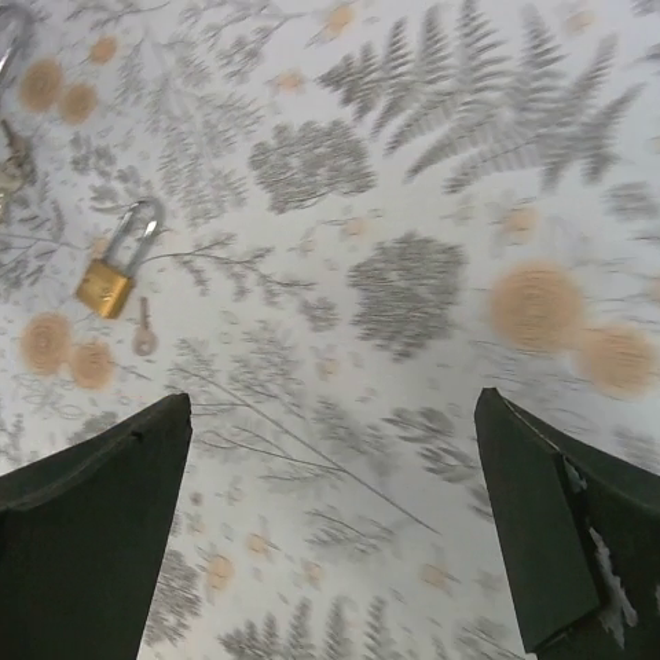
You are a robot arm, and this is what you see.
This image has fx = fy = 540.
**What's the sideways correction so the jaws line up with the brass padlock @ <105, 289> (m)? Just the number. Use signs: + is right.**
-0.134

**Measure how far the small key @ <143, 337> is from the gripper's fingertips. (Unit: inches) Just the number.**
7.8

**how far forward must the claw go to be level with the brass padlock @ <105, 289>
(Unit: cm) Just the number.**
13.9

